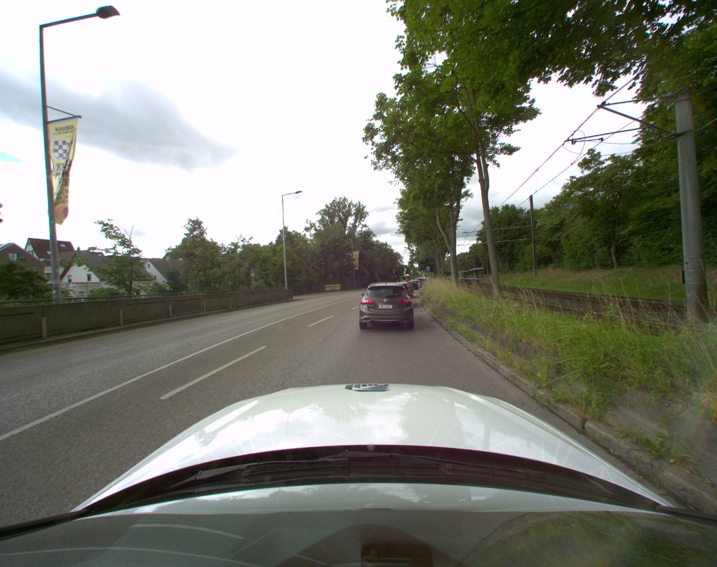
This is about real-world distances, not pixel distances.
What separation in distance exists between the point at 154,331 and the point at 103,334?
1.28 meters

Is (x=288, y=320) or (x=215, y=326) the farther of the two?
(x=288, y=320)

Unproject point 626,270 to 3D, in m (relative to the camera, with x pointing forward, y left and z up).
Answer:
(19.86, -19.46, 0.82)

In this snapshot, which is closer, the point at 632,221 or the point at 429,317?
the point at 429,317

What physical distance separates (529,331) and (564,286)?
24336 mm

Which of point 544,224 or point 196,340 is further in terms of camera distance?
point 544,224

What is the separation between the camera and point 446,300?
11140mm

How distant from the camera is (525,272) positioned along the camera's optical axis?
138 ft

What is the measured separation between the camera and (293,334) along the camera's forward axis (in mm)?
8096

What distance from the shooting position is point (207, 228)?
82.2ft

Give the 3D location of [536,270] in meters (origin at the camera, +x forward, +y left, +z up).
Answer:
(33.23, -21.41, 1.42)

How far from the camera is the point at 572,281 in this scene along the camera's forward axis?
76.2ft

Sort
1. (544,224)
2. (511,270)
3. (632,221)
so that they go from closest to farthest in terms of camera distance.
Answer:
1. (632,221)
2. (544,224)
3. (511,270)

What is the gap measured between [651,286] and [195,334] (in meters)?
22.8

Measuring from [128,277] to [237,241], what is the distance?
17349 millimetres

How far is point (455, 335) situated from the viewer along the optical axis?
24.1ft

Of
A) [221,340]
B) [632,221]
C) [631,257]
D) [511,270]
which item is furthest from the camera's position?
[511,270]

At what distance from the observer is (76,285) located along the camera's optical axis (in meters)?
44.9

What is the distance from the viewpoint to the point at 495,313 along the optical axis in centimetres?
634

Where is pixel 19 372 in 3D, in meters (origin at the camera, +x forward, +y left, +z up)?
(4.96, 6.36, -1.65)

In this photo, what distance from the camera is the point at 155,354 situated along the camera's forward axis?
5964 mm

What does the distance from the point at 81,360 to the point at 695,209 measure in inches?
642

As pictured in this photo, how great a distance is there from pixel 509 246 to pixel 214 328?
4649 cm
